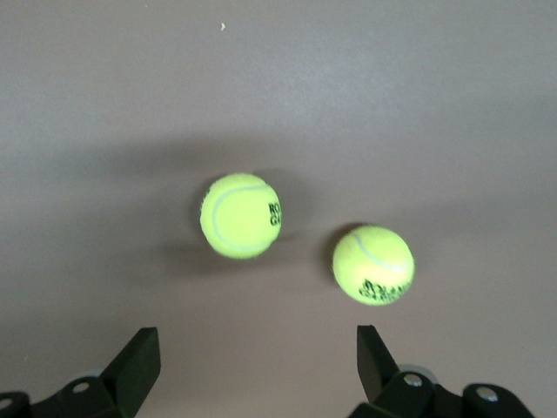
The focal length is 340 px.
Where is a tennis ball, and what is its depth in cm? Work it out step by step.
Location: (240, 218)
Edge pixels: (241, 173), (241, 258)
Size in the image = 258 - 173 = 85 px
Real size ≈ 6.5 cm
Distance from the camera = focal length × real size / size in the image = 340 × 6.5 / 85 = 26.0 cm
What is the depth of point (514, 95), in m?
0.292
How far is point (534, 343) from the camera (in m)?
0.358
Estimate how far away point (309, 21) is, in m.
0.270
